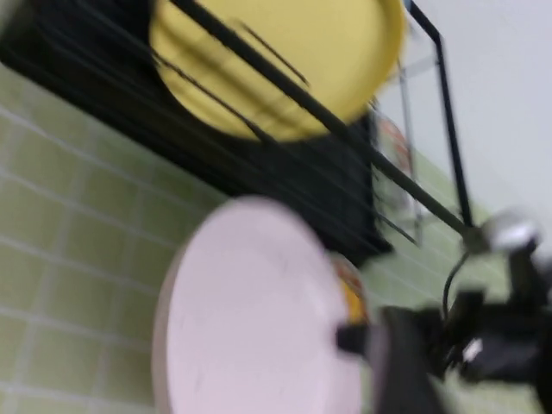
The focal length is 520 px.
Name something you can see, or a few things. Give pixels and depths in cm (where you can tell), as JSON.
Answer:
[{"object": "plate", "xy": [251, 311]}, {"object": "rack", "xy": [285, 164], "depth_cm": 51.8}]

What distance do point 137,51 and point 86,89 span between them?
46 mm

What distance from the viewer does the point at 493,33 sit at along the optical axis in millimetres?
678

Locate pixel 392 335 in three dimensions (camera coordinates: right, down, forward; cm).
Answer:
(2.2, 2.2, 9.6)

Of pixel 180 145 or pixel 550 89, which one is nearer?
pixel 180 145

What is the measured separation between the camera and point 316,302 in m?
0.375

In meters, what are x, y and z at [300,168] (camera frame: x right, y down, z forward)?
(0.028, -0.047, 0.537)

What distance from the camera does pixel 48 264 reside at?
0.330 meters

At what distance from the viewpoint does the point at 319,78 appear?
44.6cm

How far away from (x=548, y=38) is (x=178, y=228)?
556mm

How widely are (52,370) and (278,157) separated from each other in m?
0.286

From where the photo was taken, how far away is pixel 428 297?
0.732m

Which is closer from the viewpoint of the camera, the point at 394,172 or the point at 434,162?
the point at 394,172

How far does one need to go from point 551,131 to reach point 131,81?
686 mm

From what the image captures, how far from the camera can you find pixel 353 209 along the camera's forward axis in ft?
1.959

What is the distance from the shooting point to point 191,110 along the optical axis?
1.422 ft

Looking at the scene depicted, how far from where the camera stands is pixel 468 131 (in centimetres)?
82.5

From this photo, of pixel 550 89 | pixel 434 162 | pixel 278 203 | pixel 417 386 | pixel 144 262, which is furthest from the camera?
pixel 434 162
